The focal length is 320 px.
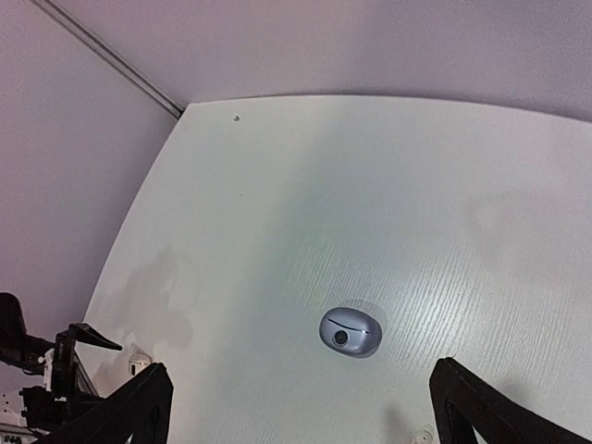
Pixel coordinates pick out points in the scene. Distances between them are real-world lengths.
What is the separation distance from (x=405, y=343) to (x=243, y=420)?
224 millimetres

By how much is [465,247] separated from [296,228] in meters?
0.214

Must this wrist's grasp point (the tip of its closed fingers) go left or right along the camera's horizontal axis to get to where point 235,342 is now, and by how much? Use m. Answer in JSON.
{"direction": "left", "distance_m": 0.083}

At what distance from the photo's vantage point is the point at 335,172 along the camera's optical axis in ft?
1.377

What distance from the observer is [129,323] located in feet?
1.744

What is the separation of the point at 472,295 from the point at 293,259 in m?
0.219

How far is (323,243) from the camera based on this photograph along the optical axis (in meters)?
0.387

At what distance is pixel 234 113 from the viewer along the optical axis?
0.609 m

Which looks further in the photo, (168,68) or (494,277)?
(168,68)

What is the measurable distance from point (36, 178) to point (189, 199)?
390 mm

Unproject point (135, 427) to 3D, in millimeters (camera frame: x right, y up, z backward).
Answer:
(-46, -59, -68)

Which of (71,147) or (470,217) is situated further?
(71,147)

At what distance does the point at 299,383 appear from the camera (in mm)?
328

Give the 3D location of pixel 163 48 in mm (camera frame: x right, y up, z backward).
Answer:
(-268, 345, -528)

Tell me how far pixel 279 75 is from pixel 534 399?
22.16 inches

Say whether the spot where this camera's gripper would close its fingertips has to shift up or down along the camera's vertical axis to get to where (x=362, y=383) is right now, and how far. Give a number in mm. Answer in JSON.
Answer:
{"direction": "down", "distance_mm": 116}

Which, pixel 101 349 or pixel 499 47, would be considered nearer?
pixel 499 47

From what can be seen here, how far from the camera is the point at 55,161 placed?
0.568 metres

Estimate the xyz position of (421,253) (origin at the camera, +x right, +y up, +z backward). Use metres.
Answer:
(0.133, -0.035, -0.319)

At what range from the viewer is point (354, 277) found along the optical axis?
1.144 feet

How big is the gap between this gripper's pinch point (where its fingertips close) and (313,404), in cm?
26.4

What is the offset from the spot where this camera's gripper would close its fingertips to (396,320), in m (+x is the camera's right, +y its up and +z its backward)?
(0.101, -0.050, -0.212)

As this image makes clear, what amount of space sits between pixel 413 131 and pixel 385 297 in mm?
214

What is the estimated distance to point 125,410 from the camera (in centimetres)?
6.4

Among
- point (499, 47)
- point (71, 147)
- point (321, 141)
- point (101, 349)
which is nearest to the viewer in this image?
point (499, 47)

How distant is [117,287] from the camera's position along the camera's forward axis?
59.9 cm

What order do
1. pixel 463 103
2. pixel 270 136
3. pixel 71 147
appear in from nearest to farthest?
pixel 463 103 < pixel 270 136 < pixel 71 147
